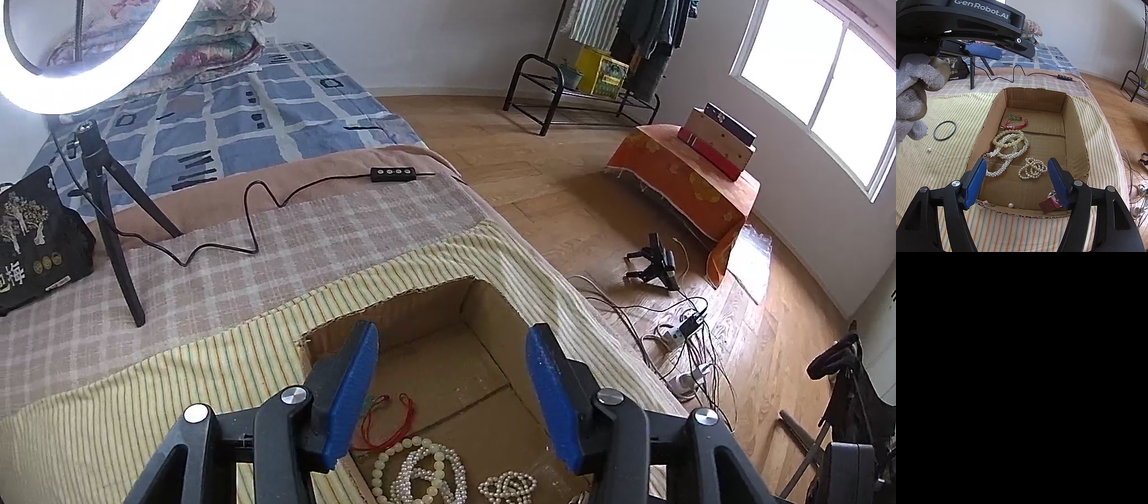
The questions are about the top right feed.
**Question:** Give me the difference in range between the smaller pearl coil at (1032, 169) and the spot at (1078, 170), the first being farther. In millimetres, please. Tell me briefly.
**Answer:** About 29 mm.

**Question:** Please tell me the depth of the spot at (1051, 136) as seen from the camera. In millimetres, please. Answer in a sentence.
**Answer:** The spot at (1051, 136) sits about 257 mm away.

**Question:** Say whether the spot at (1027, 123) is located less than 660 mm from the camera that shot this. Return a boolean.
**Answer:** true

**Question:** The open cardboard box at (1075, 124) or the loose pearl at (1011, 205), which one's closer? Answer in a sentence.
**Answer:** That would be the loose pearl.

**Question:** what is distance of the single pearl at (930, 149) to the camera
In millimetres, please. Tell me briefly.
**Answer:** Approximately 222 mm.

**Question:** Tell me how far into the scene the spot at (993, 169) sits, measured from the camera. In millimetres, please. Tell me briefly.
**Answer:** 202 mm, roughly.

**Question:** I want to know how far the spot at (968, 100) is from the camera. In millimetres, please. Tell me briefly.
**Answer:** 356 mm.

